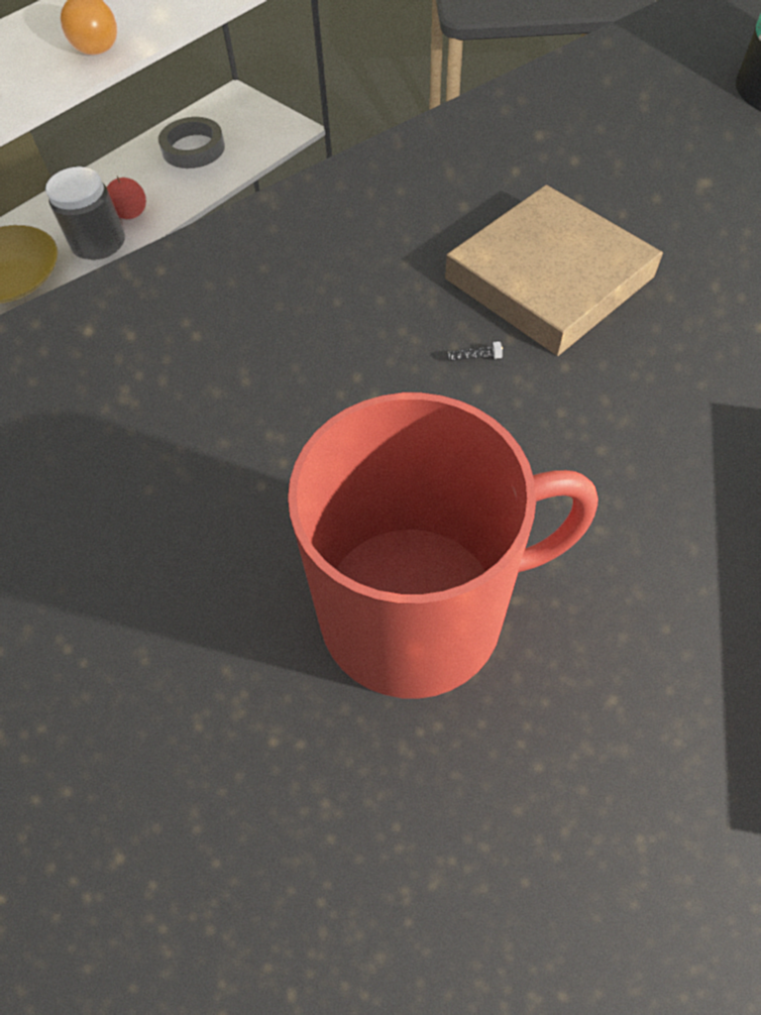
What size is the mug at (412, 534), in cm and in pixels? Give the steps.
Real size ≈ 10.1 cm
Opposite edges: (302, 450), (507, 607)
Size in the image = √((507 − 302)² + (607 − 450)²) = 258 px
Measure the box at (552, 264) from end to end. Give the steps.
Real size ≈ 9.6 cm
Opposite edges: (492, 223), (615, 308)
Size in the image = √((615 − 492)² + (308 − 223)²) = 150 px
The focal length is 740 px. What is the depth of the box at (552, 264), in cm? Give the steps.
Depth = focal length × real size / size in the image = 740 × 9.6 / 150 = 47.4 cm
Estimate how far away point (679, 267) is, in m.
0.480
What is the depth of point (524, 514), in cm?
26.8
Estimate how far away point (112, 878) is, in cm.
30.8
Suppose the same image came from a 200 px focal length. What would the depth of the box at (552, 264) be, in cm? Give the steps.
Depth = focal length × real size / size in the image = 200 × 9.6 / 150 = 12.8 cm
